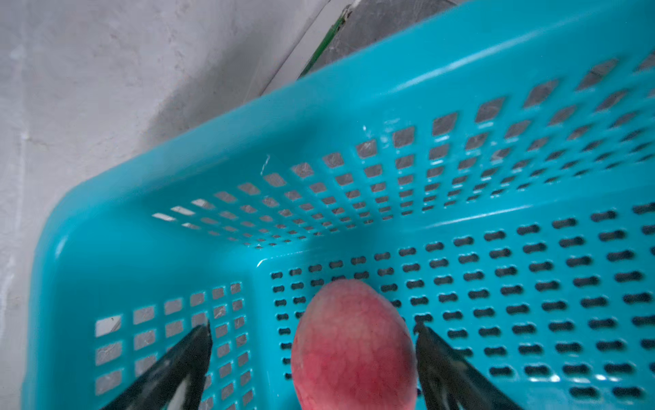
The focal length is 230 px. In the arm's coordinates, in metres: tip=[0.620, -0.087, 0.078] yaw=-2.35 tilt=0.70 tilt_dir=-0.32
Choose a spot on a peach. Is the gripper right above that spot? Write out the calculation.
Peach: at (353, 359)
Going straight down, the gripper lands at: (320, 332)
Gap right in the image ≈ 0.015 m
Gap up in the image ≈ -0.006 m
Image right, in the arm's axes = (cos(yaw), sin(yaw)) = (cos(-2.35), sin(-2.35)) = (-0.703, -0.711)
Image up, in the arm's axes = (-sin(yaw), cos(yaw)) = (0.711, -0.703)
Move = gap right × image right + gap up × image up = 0.015 × (-0.703, -0.711) + (-0.006) × (0.711, -0.703) = (-0.015, -0.006) m
New position = tip + move = (0.620, -0.087) + (-0.015, -0.006) = (0.605, -0.093) m
Distance to move = √((-0.015)² + (-0.006)²) = 0.016 m
Lined up (within 0.02 m)? 0.016 < 0.02, so yes
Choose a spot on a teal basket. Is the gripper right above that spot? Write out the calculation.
Teal basket: at (447, 171)
Going straight down, the gripper lands at: (320, 332)
Gap right in the image ≈ 0.053 m
Gap up in the image ≈ 0.062 m
Image right, in the arm's axes = (cos(yaw), sin(yaw)) = (cos(-2.35), sin(-2.35)) = (-0.703, -0.711)
Image up, in the arm's axes = (-sin(yaw), cos(yaw)) = (0.711, -0.703)
Move = gap right × image right + gap up × image up = 0.053 × (-0.703, -0.711) + 0.062 × (0.711, -0.703) = (0.007, -0.081) m
New position = tip + move = (0.620, -0.087) + (0.007, -0.081) = (0.627, -0.168) m
Distance to move = √(0.007² + (-0.081)²) = 0.081 m
Lined up (within 0.02 m)? 0.081 ≥ 0.02, so no
